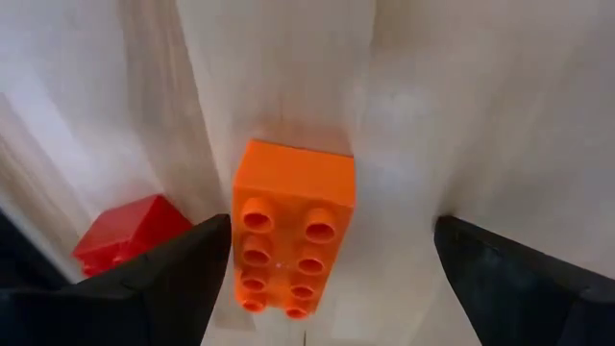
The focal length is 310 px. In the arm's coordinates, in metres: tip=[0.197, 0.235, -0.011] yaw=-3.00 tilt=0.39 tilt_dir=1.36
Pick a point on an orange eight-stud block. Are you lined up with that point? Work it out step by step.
Orange eight-stud block: at (293, 226)
Going straight down, the gripper lands at: (338, 230)
Error right in the picture ≈ -0.012 m
Error up in the picture ≈ 0.025 m
Picture right, in the arm's axes = (cos(yaw), sin(yaw)) = (cos(-3.00), sin(-3.00)) = (-0.990, -0.141)
Picture up, in the arm's axes = (-sin(yaw), cos(yaw)) = (0.141, -0.990)
Move = error right × picture right + error up × picture up = -0.012 × (-0.990, -0.141) + 0.025 × (0.141, -0.990) = (0.015, -0.023) m
New position = tip + move = (0.197, 0.235) + (0.015, -0.023) = (0.212, 0.212) m
Distance to move = √(0.015² + (-0.023)²) = 0.027 m
Lined up (within 0.02 m)? 0.027 ≥ 0.02, so no
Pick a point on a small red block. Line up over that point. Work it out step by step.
Small red block: at (130, 235)
Going straight down, the gripper lands at: (338, 230)
Error right in the picture ≈ -0.061 m
Error up in the picture ≈ 0.014 m
Picture right, in the arm's axes = (cos(yaw), sin(yaw)) = (cos(-3.00), sin(-3.00)) = (-0.990, -0.141)
Picture up, in the arm's axes = (-sin(yaw), cos(yaw)) = (0.141, -0.990)
Move = error right × picture right + error up × picture up = -0.061 × (-0.990, -0.141) + 0.014 × (0.141, -0.990) = (0.062, -0.005) m
New position = tip + move = (0.197, 0.235) + (0.062, -0.005) = (0.259, 0.230) m
Distance to move = √(0.062² + (-0.005)²) = 0.062 m
Already lined up (within 0.02 m)? 0.062 ≥ 0.02, so no
